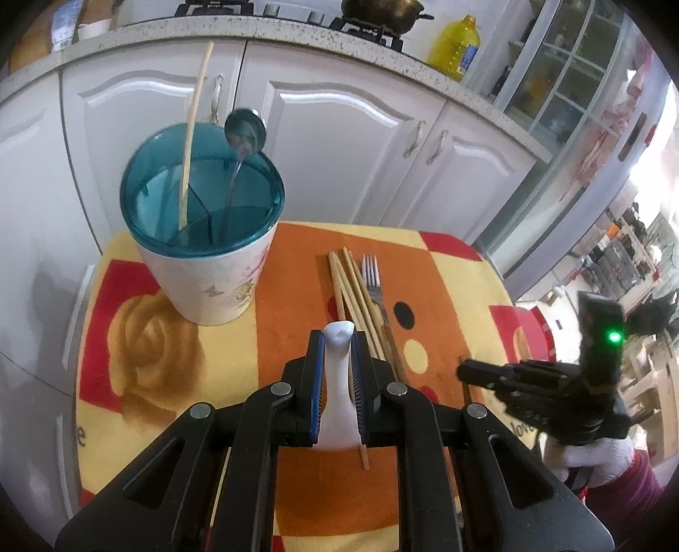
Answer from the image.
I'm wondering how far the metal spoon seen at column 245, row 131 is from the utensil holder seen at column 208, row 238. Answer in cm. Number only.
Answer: 8.9
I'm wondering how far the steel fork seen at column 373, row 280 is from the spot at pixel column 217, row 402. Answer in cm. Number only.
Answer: 22.3
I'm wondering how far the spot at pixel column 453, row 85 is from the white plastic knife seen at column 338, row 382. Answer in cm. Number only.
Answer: 60.3
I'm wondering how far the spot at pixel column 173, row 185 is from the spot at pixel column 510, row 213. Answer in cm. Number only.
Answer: 101.4
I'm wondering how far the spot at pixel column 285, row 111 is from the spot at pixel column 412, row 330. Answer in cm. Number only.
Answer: 47.0
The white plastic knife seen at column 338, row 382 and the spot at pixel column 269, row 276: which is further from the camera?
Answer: spot at pixel column 269, row 276
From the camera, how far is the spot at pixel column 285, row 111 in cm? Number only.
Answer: 44.7
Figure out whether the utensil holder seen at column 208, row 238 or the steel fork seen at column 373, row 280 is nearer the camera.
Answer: utensil holder
